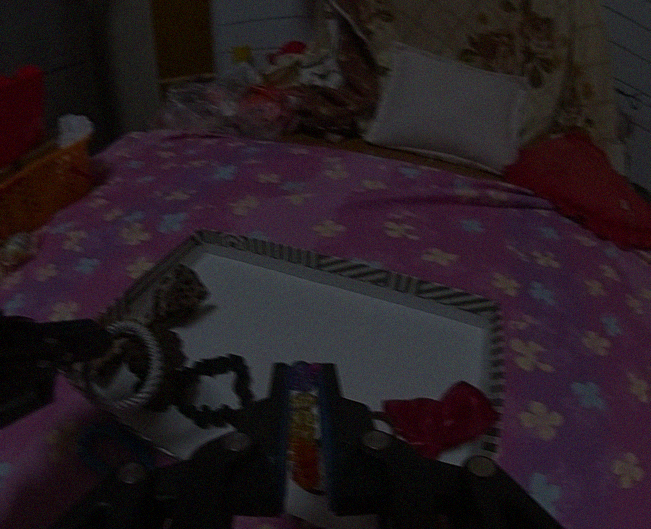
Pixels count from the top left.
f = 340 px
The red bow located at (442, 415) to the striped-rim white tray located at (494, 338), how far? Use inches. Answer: 3.7
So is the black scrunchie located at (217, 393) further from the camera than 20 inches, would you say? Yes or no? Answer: No
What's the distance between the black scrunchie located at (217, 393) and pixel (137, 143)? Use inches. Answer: 30.8
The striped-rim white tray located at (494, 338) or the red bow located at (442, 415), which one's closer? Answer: red bow
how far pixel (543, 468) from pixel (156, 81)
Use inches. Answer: 69.0
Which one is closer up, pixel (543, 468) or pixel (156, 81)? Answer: pixel (543, 468)
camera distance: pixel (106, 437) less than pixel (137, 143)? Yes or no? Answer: Yes
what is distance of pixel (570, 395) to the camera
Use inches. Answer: 9.6
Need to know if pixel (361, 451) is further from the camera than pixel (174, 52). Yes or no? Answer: No
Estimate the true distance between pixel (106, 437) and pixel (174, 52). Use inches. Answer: 58.9
